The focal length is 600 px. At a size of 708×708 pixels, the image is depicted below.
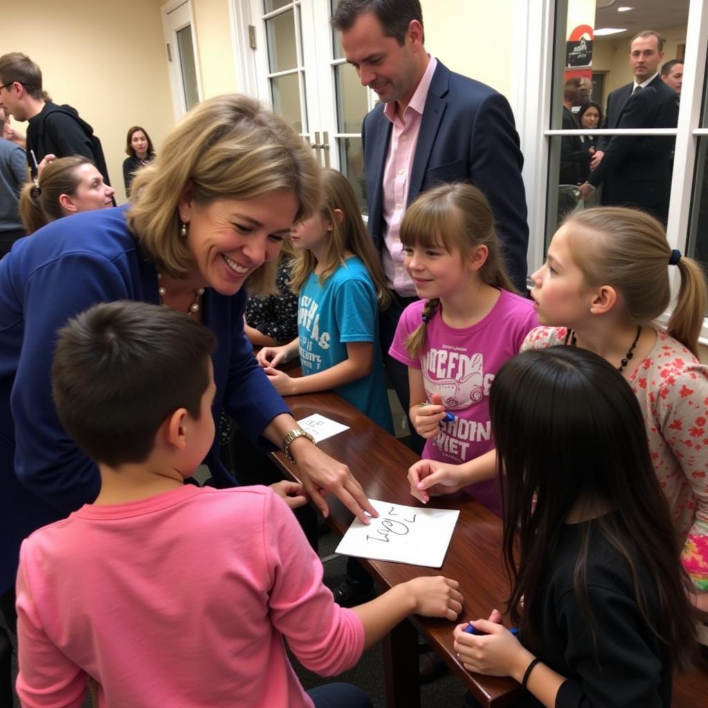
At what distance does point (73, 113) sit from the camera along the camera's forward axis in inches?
143

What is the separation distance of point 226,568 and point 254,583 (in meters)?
0.04

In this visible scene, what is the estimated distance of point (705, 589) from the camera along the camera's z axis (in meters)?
1.01

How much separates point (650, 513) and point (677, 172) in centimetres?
128

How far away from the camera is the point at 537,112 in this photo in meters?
2.13

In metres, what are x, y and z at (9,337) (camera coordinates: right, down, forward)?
(-0.58, -0.03, 1.02)

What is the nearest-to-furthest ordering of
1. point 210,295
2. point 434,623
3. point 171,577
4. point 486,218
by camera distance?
point 171,577, point 434,623, point 210,295, point 486,218

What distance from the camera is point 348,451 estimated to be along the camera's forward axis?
1.56m

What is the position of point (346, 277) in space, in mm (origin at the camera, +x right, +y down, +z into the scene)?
(-23, -245, 1936)

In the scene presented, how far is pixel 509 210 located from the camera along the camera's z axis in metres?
1.83

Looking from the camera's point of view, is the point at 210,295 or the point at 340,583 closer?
the point at 210,295

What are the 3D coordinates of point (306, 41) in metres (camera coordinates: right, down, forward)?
(-0.29, -1.89, 3.65)

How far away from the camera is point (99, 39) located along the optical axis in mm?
6211

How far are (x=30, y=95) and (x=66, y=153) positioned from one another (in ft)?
1.25

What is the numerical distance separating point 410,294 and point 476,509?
1.01m

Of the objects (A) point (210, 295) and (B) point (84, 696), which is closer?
(B) point (84, 696)

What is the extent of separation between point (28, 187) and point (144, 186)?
184 centimetres

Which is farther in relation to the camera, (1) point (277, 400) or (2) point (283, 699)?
(1) point (277, 400)

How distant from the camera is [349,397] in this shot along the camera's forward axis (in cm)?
202

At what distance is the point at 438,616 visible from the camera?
961mm

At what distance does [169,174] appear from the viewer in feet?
3.35

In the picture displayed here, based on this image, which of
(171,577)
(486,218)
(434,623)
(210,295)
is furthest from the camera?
(486,218)

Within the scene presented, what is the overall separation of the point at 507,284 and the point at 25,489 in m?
1.19
